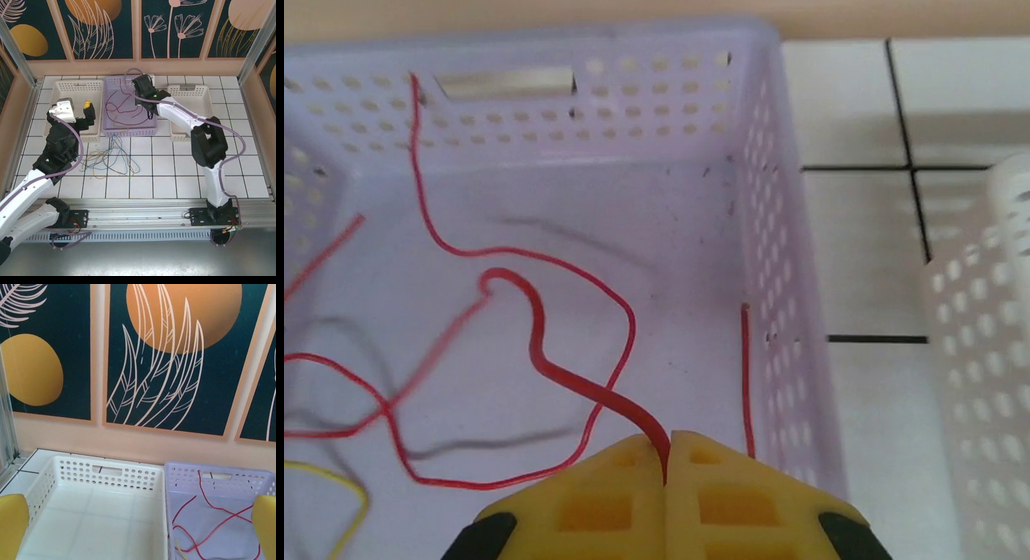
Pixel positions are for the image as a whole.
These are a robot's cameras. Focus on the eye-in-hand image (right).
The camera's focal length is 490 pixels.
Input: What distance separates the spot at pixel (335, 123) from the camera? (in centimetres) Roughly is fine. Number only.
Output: 25
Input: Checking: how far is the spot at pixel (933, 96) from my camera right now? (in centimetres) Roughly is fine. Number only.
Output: 29
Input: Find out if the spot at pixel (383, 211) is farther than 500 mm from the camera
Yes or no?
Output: No
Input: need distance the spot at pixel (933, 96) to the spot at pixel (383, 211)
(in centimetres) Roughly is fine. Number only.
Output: 33
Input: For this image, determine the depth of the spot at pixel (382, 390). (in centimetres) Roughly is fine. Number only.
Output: 24
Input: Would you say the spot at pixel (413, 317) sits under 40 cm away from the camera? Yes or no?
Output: Yes
